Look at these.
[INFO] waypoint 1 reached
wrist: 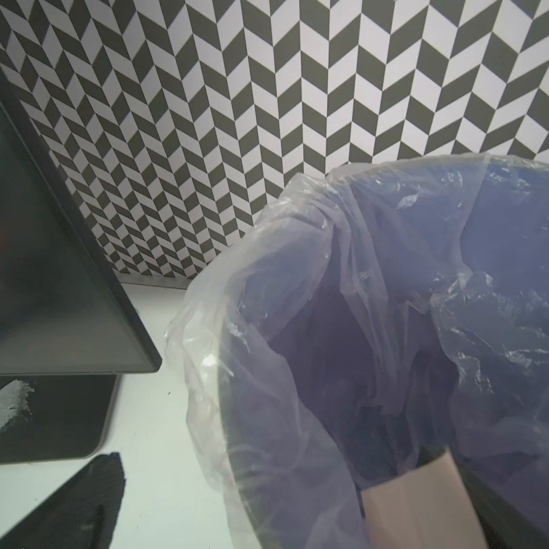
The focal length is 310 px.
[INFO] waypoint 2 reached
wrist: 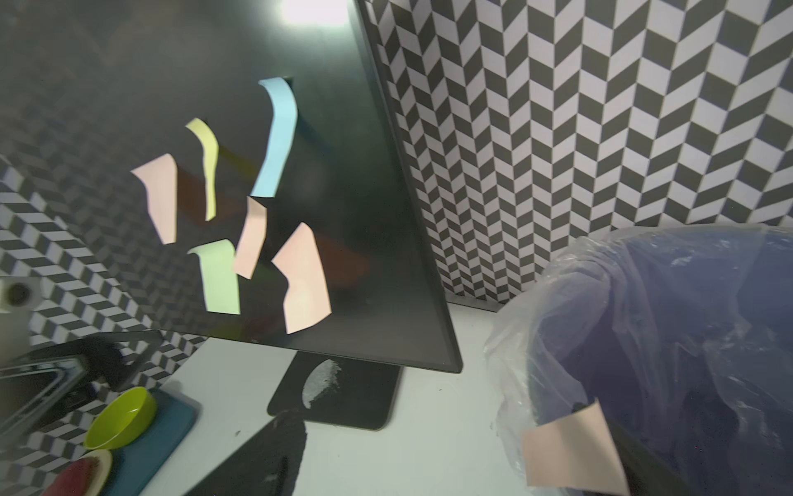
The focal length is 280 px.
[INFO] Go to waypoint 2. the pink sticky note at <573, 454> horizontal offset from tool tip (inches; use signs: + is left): -1.7
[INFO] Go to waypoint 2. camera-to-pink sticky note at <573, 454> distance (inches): 3.3
